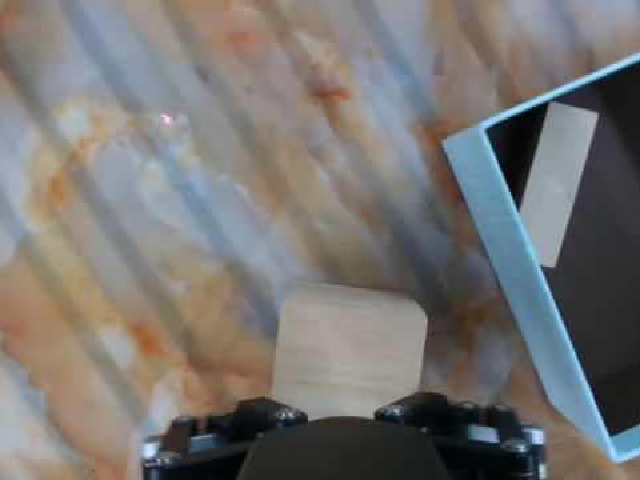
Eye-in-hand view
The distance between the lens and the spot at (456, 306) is 30cm.
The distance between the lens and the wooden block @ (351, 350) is 24cm.
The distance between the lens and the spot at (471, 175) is 26cm.
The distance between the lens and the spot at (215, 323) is 30cm.
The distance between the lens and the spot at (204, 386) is 30cm.
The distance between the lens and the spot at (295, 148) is 29cm.
